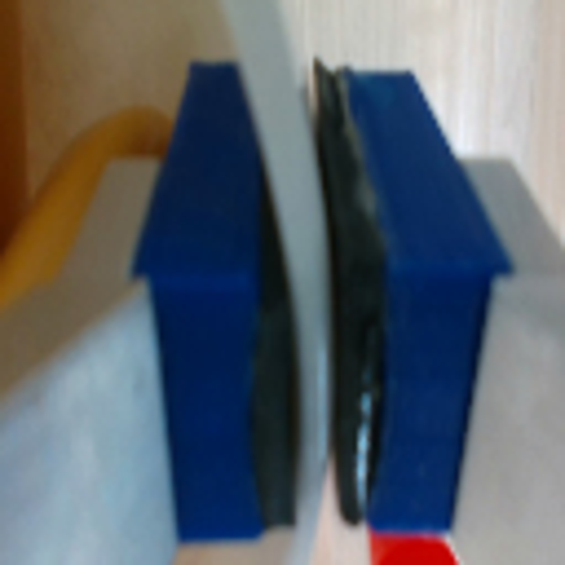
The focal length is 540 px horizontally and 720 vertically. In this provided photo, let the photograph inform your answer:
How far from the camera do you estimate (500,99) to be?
1.359 ft

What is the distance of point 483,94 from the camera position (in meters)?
0.41

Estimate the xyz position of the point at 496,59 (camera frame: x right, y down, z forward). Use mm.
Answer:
(157, -122, 405)

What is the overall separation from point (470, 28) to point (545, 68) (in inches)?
2.44

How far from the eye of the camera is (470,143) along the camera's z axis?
42.5cm

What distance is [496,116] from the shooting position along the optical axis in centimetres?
41.8

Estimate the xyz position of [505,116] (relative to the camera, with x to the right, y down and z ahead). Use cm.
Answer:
(16.9, -9.4, 41.8)

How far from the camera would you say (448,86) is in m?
0.41

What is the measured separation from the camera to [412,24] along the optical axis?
15.60 inches

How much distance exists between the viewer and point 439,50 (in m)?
0.40

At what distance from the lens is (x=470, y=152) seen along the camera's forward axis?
16.69 inches

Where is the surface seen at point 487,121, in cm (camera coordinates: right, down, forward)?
(15.6, -9.1, 41.9)

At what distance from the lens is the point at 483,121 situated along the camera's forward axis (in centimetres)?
41.9
